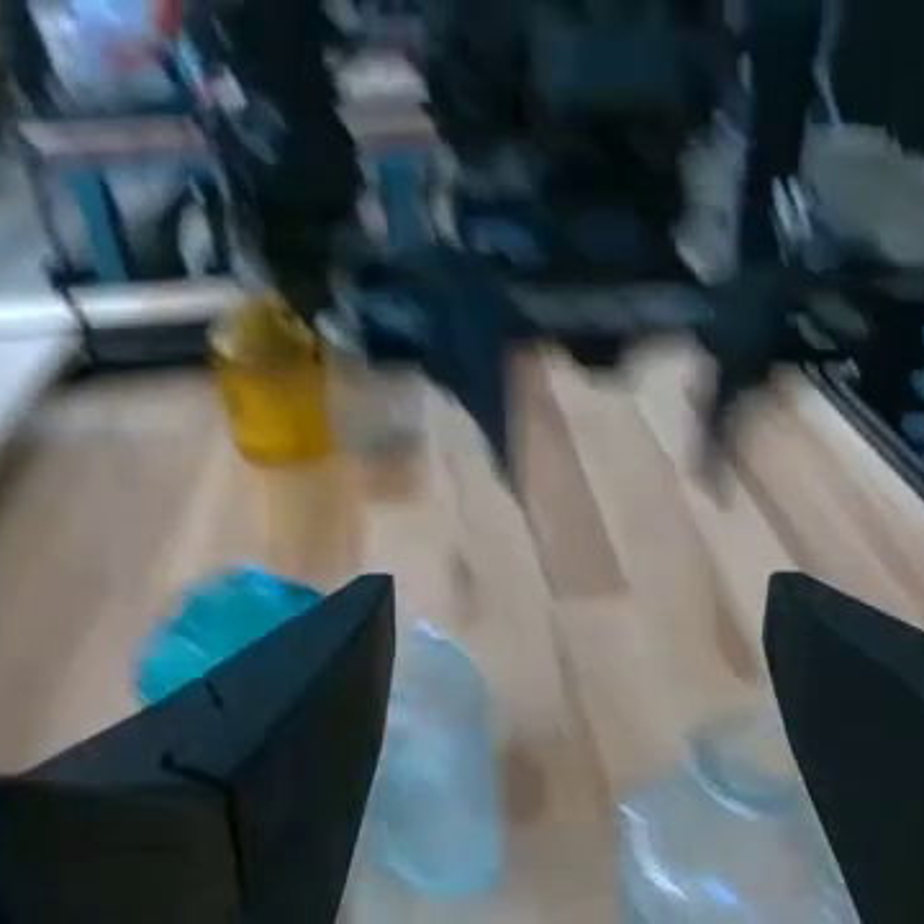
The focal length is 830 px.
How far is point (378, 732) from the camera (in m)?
0.10
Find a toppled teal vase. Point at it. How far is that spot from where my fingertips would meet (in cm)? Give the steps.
Where the fingertips would meet: at (593, 614), depth ≈ 11.0 cm
Toppled teal vase: at (239, 601), depth ≈ 28.0 cm
Ahead = object depth - fingertip depth = 28.0 - 11.0 = 17.0 cm
Right of the fingertips ≈ -10.3 cm
Down from the fingertips ≈ 2.6 cm
Distance = √(ahead² + right² + down²) = √(17.0² + (-10.3)² + 2.6²) = 20.0 cm
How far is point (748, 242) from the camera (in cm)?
64.9
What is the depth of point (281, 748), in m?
0.07
